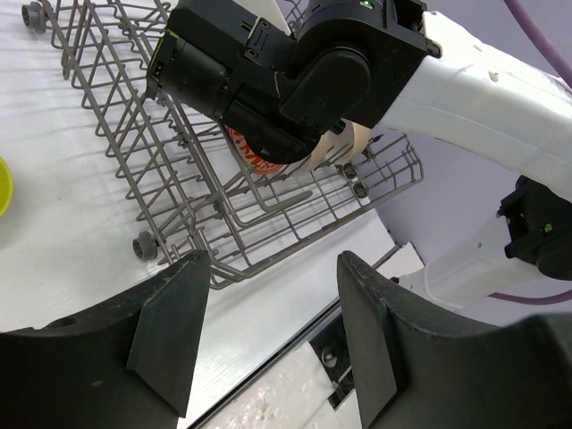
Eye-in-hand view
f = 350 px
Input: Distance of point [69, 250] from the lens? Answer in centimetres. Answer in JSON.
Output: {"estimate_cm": 38.4}
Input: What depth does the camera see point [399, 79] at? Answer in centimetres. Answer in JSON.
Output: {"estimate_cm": 20.0}
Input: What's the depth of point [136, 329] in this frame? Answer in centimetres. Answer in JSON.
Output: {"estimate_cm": 8.0}
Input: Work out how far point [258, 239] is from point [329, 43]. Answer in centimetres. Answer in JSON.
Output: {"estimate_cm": 38.6}
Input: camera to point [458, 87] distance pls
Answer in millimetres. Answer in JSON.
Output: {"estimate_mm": 203}
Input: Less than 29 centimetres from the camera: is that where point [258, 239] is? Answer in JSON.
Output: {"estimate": false}
